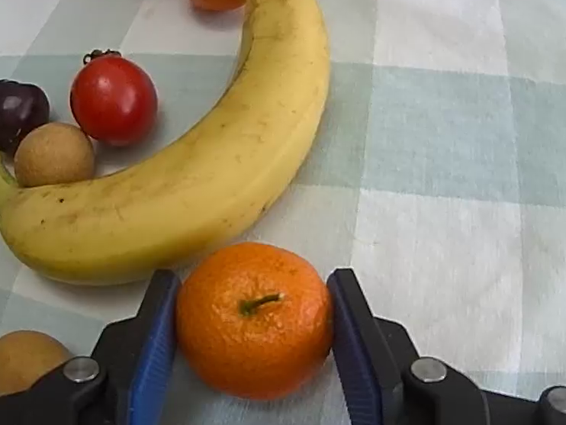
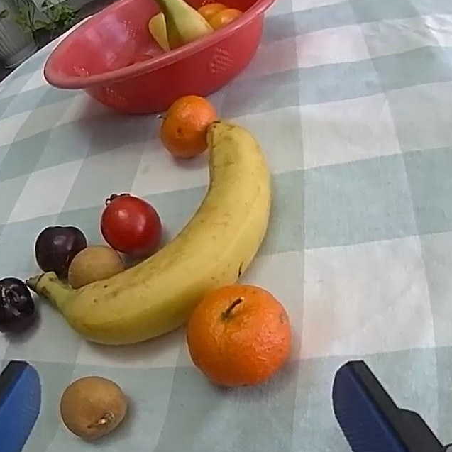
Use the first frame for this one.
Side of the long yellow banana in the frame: left.
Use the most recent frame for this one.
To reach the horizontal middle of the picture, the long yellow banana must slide right.
